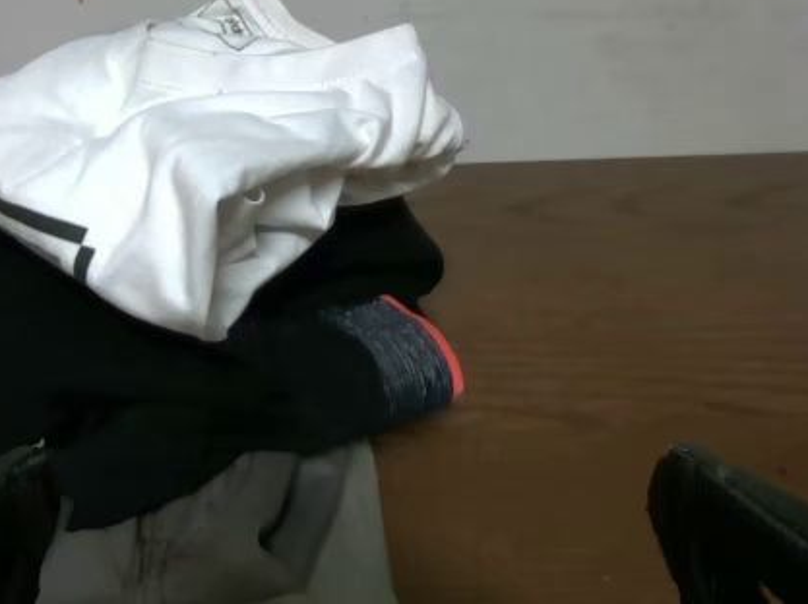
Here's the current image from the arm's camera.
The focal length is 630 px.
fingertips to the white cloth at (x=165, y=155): 15 cm.
